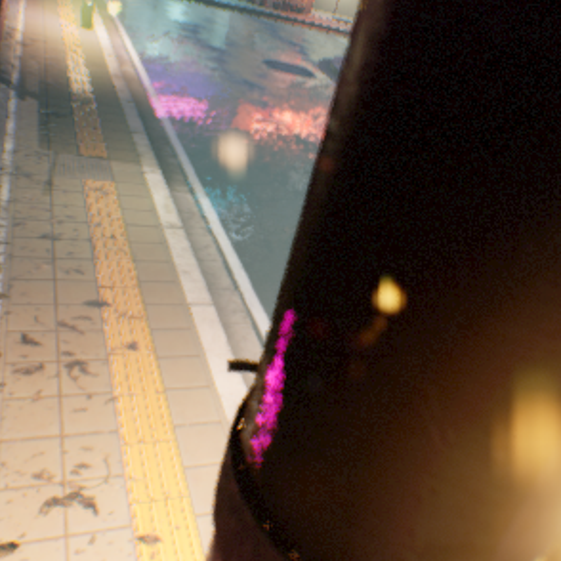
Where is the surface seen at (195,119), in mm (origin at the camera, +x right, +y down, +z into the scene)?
(-1426, -2806, 10426)

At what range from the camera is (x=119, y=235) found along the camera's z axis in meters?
6.08

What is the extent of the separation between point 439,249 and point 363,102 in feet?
0.23

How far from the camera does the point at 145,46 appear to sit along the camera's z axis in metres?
14.2

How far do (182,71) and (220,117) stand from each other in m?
2.84

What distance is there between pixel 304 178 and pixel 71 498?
650 centimetres

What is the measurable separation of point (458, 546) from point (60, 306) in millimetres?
5003

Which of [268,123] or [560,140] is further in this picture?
[268,123]

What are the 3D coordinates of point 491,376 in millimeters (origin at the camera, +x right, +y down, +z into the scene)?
(84, 37, 240)

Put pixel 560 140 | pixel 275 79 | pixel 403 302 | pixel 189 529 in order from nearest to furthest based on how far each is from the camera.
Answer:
pixel 560 140
pixel 403 302
pixel 189 529
pixel 275 79

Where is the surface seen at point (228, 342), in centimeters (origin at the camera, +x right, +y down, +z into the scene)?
(-41, 48, 504)

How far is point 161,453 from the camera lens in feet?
12.9

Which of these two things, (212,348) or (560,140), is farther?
(212,348)

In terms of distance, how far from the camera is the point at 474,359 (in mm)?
239

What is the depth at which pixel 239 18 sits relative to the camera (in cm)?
2155

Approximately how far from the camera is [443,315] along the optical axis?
0.24 metres

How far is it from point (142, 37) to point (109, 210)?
1012 cm

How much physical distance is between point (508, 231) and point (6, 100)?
30.8 feet

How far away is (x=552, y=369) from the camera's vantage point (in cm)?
23

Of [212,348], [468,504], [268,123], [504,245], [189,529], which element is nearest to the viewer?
[504,245]

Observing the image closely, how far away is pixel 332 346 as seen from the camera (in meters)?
0.28

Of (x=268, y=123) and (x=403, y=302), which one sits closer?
(x=403, y=302)

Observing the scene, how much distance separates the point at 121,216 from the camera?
6423mm
